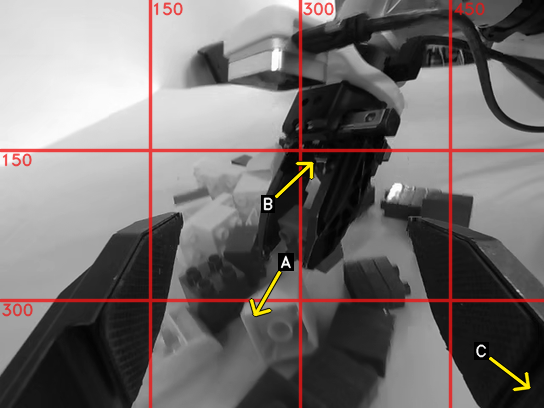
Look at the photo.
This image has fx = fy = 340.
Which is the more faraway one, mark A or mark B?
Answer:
mark B
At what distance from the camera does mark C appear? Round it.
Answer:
6 cm
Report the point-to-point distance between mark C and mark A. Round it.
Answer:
12 cm
